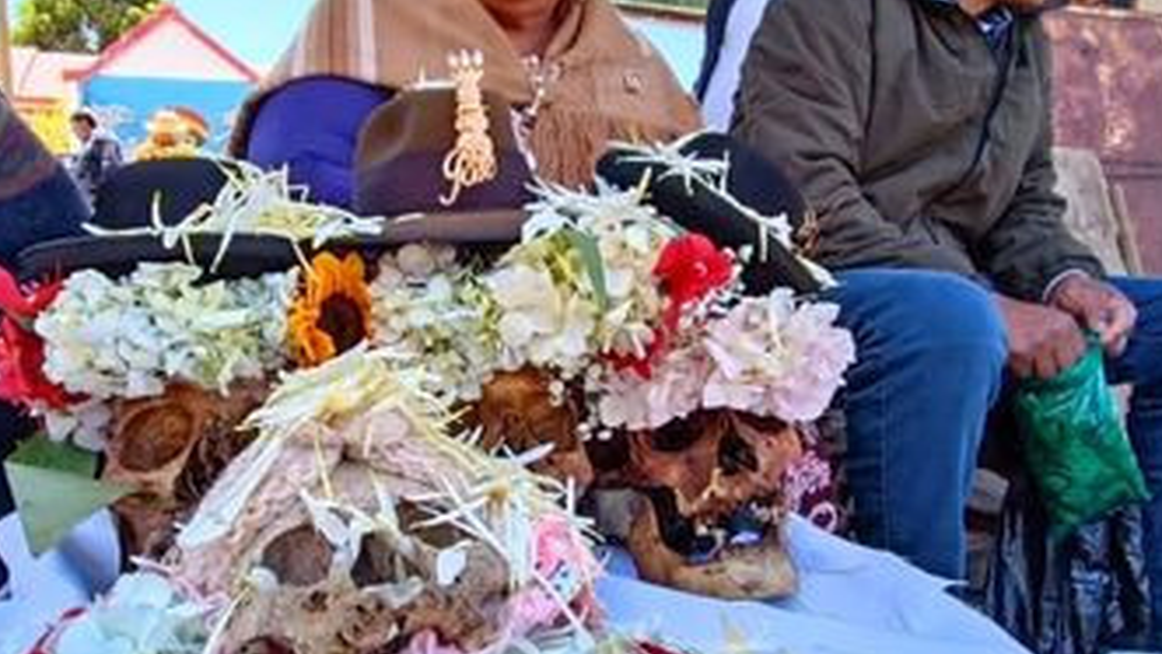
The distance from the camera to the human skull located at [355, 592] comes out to 65.1cm.
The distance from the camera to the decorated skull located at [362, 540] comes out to 66.6cm.
